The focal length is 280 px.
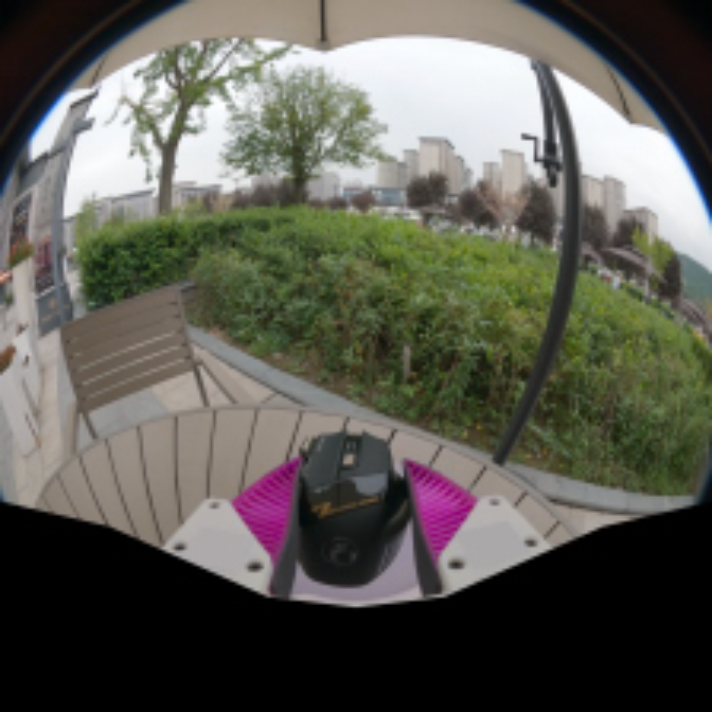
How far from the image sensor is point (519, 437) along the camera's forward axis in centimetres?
71.7

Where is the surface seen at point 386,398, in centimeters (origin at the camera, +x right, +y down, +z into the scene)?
(17.5, 25.9, 162.3)

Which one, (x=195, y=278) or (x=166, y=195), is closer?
(x=195, y=278)

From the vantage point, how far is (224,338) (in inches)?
88.65

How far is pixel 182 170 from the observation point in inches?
129.06

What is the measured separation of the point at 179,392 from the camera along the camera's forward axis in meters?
1.64

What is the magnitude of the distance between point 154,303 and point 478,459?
0.94 meters

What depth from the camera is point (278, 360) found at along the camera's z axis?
1.98m

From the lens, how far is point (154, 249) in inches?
91.00

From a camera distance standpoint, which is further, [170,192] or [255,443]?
[170,192]

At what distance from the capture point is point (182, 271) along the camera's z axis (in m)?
2.75

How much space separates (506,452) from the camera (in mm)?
753

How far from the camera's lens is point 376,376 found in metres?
1.67

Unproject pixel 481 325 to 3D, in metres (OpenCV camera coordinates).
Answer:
(0.616, -0.144, 1.270)

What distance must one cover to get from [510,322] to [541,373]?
2.330 feet

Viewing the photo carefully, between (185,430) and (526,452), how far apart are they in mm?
1474

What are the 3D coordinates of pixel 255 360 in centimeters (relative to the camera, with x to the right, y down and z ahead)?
(-72.9, 4.2, 193.0)

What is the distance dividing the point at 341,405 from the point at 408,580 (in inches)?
54.57

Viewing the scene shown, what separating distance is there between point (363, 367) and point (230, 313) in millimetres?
1295

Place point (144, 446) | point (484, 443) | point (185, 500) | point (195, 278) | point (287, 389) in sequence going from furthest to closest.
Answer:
1. point (195, 278)
2. point (287, 389)
3. point (484, 443)
4. point (144, 446)
5. point (185, 500)

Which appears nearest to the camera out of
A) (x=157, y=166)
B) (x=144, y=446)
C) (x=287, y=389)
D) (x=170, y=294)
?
(x=144, y=446)

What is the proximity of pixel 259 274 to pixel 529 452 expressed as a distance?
2.25 meters

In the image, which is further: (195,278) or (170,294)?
(195,278)
